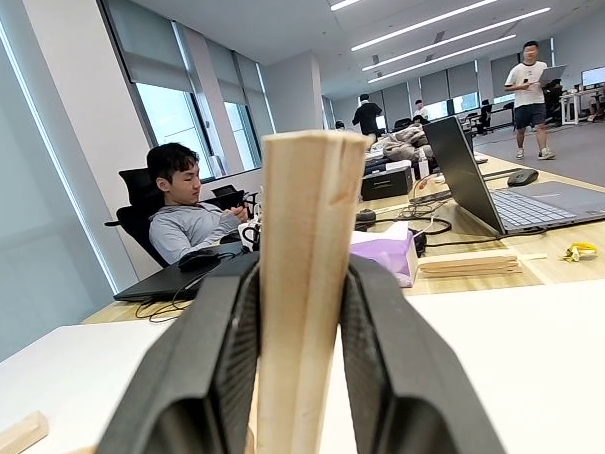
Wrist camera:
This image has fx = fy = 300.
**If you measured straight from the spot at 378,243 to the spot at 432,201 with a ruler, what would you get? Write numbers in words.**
four hundred forty-one millimetres

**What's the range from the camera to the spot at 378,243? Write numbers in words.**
four hundred seventy-six millimetres

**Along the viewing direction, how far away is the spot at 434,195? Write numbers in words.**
eight hundred ninety-three millimetres

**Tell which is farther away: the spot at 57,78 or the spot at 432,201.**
the spot at 57,78

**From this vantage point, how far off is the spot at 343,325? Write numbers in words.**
eighty-four millimetres

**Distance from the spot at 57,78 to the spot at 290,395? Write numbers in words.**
one thousand nine hundred twenty-nine millimetres

